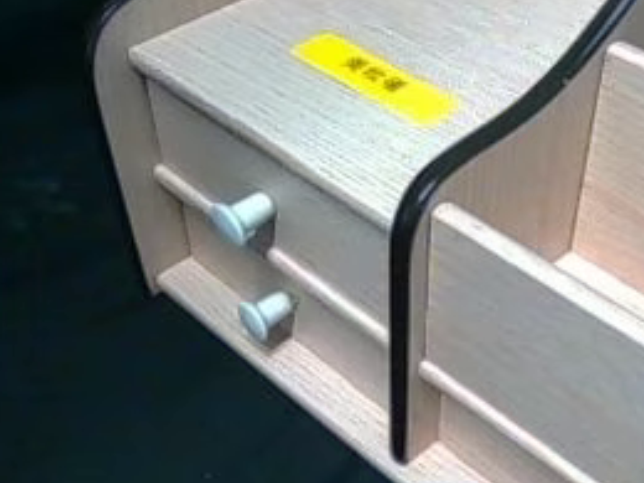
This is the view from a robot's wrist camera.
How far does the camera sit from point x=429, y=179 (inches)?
8.0 in
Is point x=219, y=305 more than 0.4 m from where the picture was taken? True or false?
false
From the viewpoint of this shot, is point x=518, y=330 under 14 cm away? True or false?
false
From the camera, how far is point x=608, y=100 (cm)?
22.7 cm
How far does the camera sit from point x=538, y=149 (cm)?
22.4 cm
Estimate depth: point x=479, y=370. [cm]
21.6 cm
